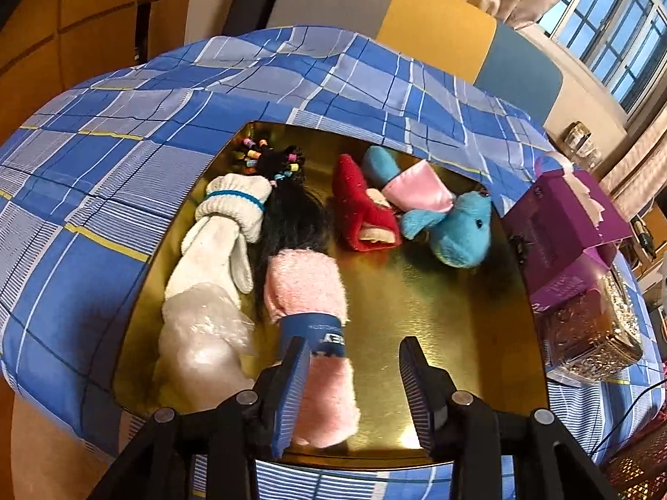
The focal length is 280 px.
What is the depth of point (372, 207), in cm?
22.2
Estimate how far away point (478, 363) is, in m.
0.220
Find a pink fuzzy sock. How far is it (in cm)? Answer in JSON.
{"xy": [302, 280], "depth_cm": 17.5}
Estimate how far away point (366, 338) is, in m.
0.206
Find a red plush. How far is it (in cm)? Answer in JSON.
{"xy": [368, 226], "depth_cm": 22.2}
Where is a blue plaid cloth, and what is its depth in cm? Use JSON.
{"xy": [156, 114], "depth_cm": 29.1}
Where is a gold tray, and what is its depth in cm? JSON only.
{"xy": [471, 321], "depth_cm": 24.3}
